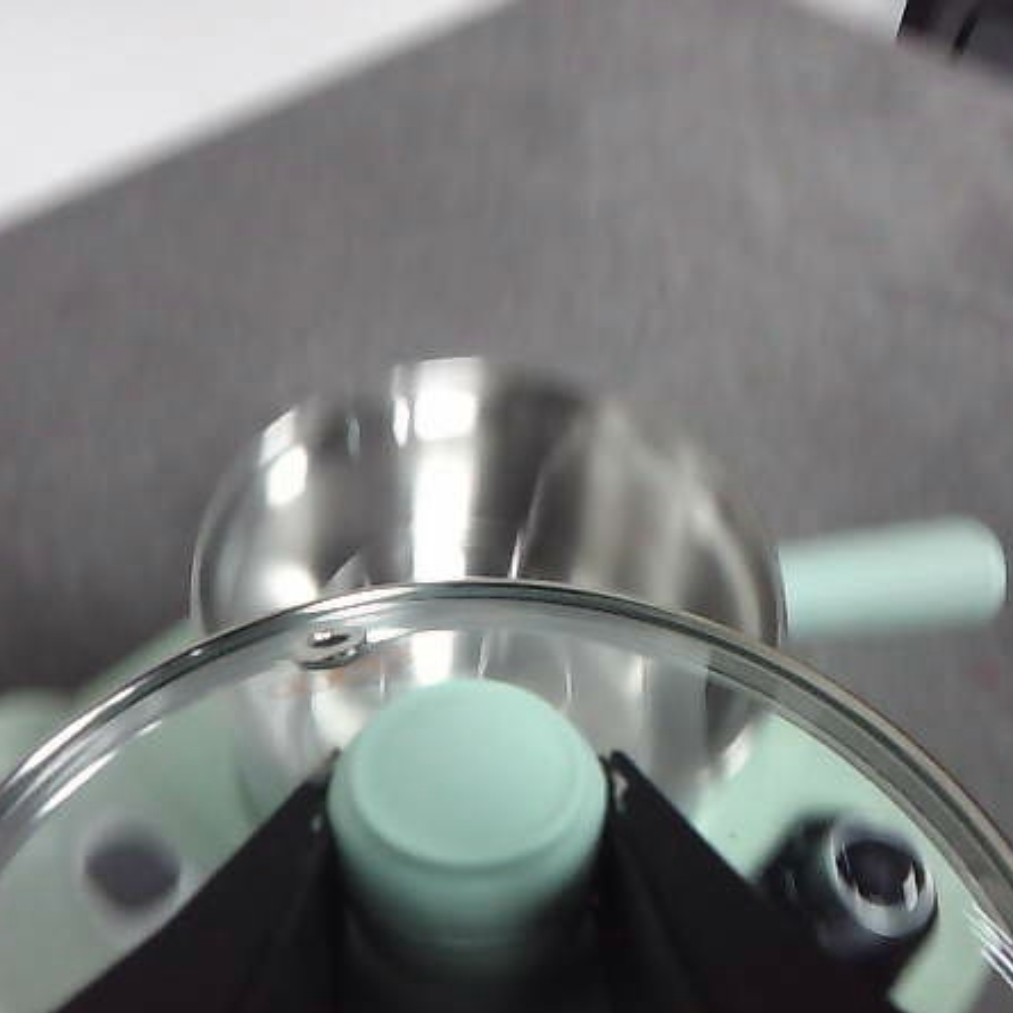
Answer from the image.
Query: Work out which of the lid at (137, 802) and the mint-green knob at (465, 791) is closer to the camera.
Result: The closer one is the mint-green knob.
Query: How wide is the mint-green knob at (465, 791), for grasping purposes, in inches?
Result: About 1.0in.
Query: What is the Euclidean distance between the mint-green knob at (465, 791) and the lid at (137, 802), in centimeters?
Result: Best guess: 8.3cm.
